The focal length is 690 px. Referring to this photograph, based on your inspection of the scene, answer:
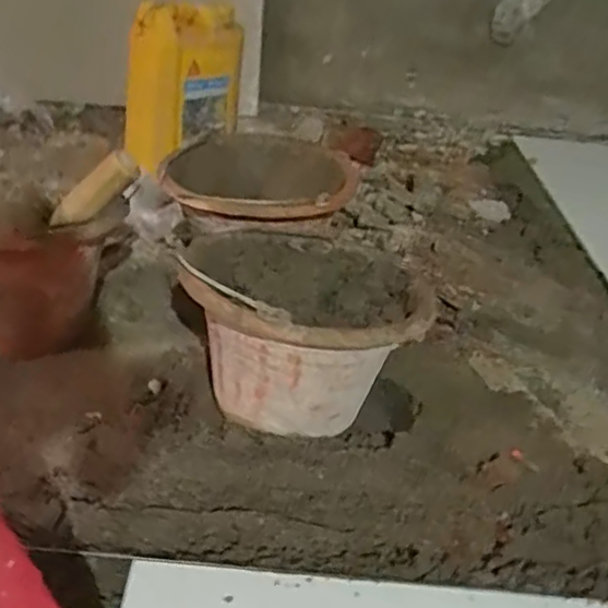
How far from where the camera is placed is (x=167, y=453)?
67.7 cm

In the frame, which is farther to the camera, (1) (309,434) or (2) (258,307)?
(1) (309,434)

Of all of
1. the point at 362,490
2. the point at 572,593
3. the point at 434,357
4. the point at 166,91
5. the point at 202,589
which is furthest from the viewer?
the point at 166,91

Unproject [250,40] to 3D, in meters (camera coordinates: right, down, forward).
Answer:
(-0.118, -0.562, 1.568)

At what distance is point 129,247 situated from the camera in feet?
3.584

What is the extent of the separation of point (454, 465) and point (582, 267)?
52.9 cm

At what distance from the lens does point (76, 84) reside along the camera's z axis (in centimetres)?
178.1

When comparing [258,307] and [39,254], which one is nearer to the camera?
[258,307]

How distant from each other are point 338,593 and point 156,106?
1.011 m

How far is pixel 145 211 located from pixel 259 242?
0.411 m

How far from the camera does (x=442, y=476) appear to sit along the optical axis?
0.687m

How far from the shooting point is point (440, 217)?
123.9cm

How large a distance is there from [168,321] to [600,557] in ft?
1.834

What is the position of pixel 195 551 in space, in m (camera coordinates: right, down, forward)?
(-0.095, 0.217, 0.578)

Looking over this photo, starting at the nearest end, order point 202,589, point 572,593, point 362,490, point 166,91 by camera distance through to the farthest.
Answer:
point 202,589
point 572,593
point 362,490
point 166,91

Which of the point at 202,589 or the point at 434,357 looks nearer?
the point at 202,589

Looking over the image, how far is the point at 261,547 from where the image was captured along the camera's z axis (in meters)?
0.588

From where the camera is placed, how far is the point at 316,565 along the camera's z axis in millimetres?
572

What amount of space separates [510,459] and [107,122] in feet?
3.913

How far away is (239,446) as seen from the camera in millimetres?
674

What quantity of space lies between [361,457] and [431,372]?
0.214m

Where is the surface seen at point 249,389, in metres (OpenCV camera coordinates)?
(-0.054, 0.084, 0.669)

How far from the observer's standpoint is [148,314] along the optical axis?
0.888 m
